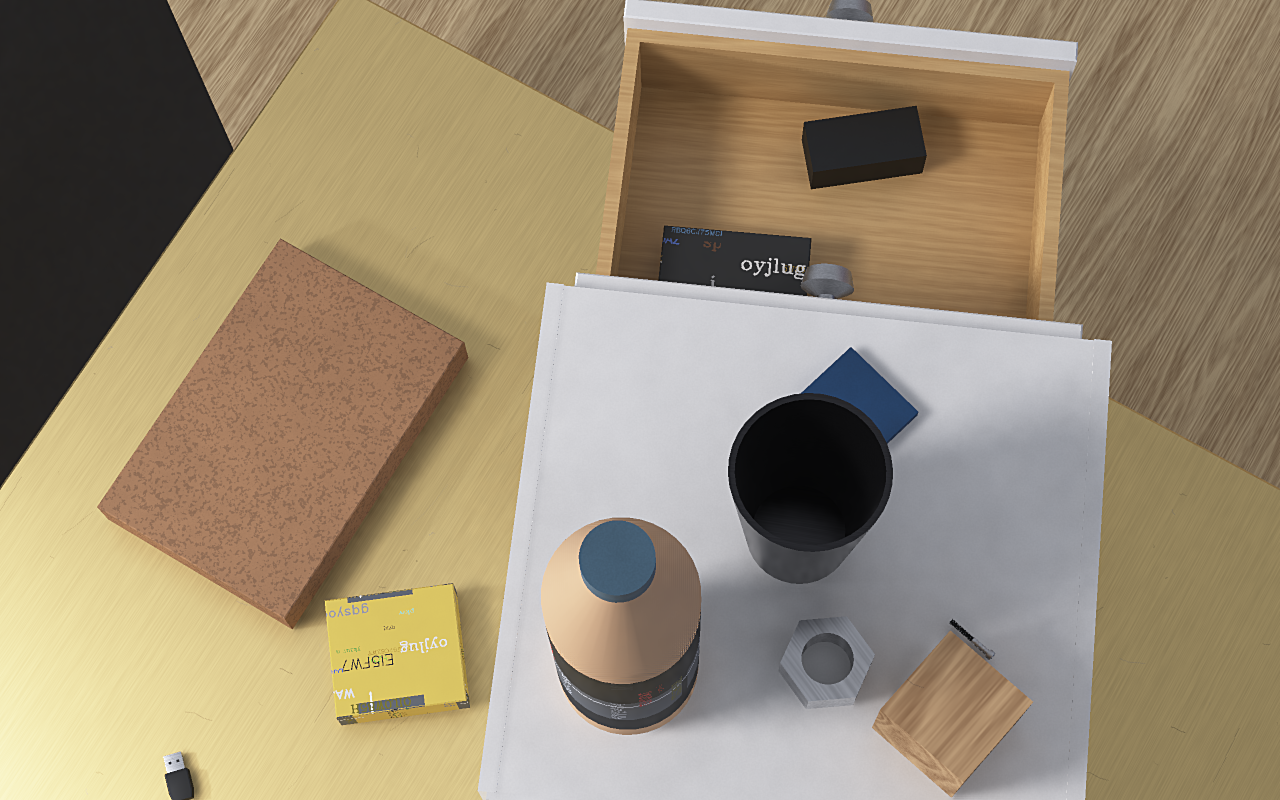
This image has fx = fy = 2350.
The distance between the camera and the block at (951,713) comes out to 1.06 meters.
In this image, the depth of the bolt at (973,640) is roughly 1.11 meters.
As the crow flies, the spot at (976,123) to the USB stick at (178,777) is 0.67 meters.
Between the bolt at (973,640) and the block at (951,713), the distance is 0.06 meters.
